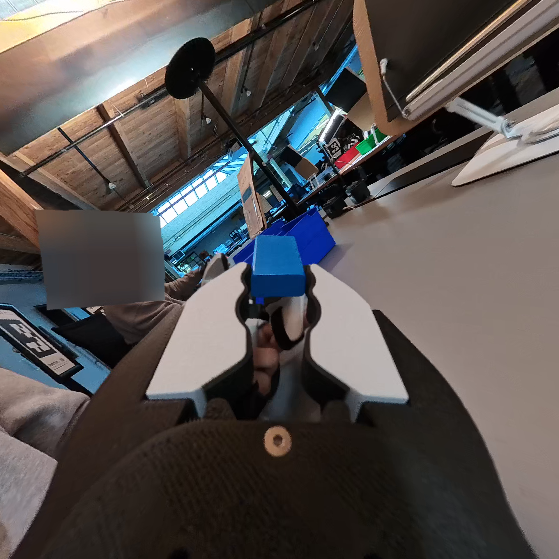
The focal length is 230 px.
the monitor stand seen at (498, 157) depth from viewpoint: 346 millimetres
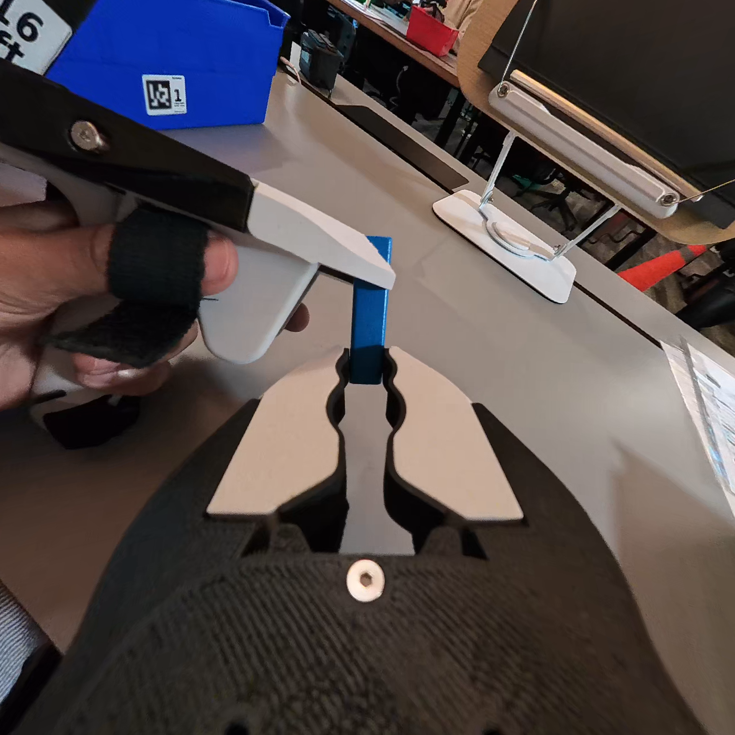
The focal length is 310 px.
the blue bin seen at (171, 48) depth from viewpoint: 259 millimetres
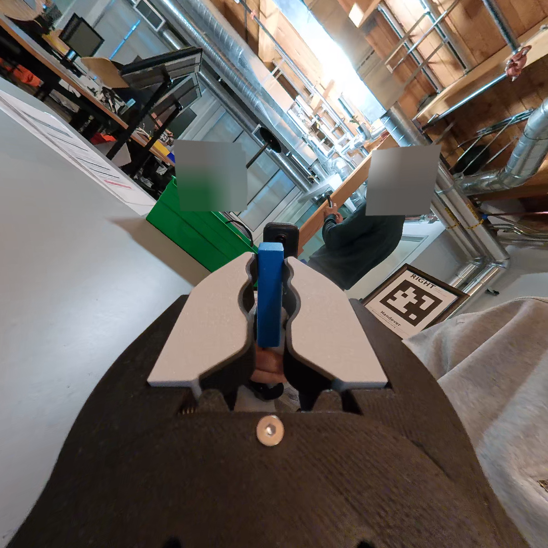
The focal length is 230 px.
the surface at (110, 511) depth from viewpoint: 40 millimetres
